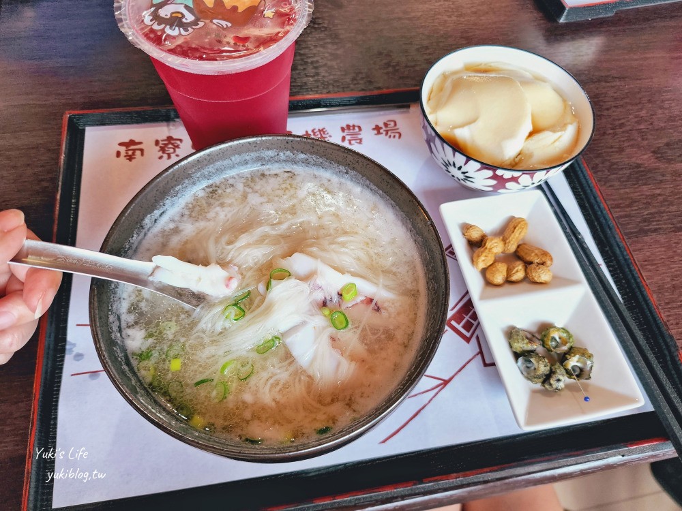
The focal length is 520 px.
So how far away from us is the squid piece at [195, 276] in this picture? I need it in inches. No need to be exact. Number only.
11
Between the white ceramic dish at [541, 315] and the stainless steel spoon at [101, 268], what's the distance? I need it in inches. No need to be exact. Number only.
10
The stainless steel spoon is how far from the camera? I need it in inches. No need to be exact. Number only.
11
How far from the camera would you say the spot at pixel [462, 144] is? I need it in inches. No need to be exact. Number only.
14
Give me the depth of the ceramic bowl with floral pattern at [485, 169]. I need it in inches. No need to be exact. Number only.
13
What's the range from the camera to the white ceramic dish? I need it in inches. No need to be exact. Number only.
13
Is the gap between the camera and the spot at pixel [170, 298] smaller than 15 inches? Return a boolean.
True
